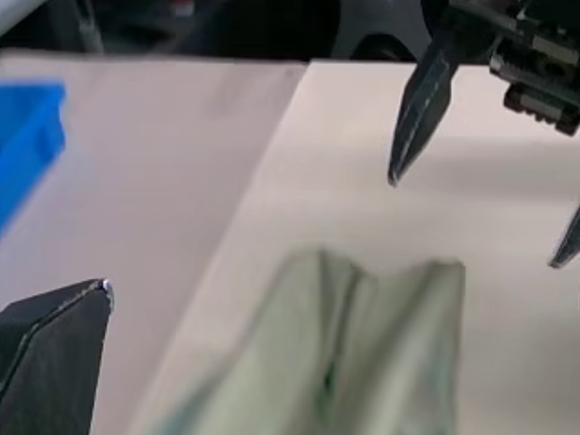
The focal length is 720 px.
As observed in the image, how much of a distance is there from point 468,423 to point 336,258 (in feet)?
0.544

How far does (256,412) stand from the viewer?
1.358 feet

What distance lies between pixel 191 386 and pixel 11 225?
0.247 m

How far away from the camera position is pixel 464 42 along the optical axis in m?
0.310

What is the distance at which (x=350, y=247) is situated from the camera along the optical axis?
526 mm

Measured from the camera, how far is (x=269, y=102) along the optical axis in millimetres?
716

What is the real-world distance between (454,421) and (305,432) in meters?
0.084

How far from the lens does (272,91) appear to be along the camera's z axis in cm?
73.3

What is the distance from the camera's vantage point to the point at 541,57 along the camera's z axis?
298mm

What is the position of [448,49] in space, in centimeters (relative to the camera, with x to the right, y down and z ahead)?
(6.8, -7.1, 31.1)

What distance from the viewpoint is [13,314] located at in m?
0.083

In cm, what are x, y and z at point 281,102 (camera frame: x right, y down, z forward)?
(-0.8, -11.2, 71.4)

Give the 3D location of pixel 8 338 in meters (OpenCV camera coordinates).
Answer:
(-0.030, 0.013, 0.075)

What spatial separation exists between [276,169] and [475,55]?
32.1cm

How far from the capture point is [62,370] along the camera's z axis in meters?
0.083

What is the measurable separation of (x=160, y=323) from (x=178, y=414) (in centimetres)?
8.2

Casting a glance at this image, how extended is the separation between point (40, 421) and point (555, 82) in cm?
27.7

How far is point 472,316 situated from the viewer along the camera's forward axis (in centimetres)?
45.7
